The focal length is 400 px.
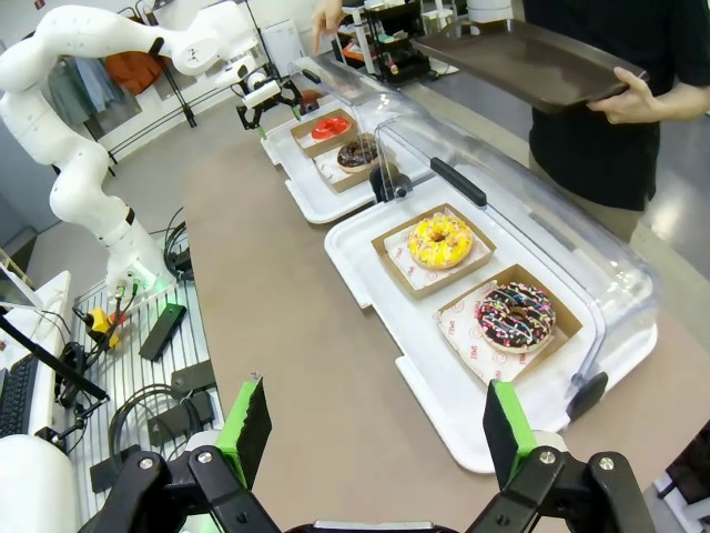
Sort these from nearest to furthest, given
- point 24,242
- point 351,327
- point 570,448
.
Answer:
point 570,448, point 351,327, point 24,242

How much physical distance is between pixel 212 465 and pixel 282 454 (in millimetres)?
416

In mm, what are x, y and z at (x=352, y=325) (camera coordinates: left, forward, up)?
(6, 562, -72)

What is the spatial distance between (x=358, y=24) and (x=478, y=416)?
3080mm

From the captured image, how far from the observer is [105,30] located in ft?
1.92

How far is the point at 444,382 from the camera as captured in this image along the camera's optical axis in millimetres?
463

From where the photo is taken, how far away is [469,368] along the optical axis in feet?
1.53

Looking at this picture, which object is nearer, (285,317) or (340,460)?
(340,460)

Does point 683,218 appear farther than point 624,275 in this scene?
Yes

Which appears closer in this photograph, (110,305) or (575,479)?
(575,479)

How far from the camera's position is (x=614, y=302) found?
30.4 cm

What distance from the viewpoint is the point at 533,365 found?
429 mm

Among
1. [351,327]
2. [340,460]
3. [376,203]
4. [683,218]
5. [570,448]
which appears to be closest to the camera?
[570,448]

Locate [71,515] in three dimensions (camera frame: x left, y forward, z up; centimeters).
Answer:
(28.2, 27.4, -23.8)

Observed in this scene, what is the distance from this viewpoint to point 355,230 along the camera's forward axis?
2.164 feet

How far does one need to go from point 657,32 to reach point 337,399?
2.256ft

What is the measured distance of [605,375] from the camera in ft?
1.18

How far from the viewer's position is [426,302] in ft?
1.79

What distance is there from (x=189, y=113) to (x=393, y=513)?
403.7cm

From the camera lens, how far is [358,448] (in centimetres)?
44.5

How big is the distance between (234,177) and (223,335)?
46.7cm

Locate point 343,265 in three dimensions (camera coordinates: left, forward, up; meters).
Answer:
(0.020, 0.603, 0.013)

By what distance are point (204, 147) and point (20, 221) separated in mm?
2147
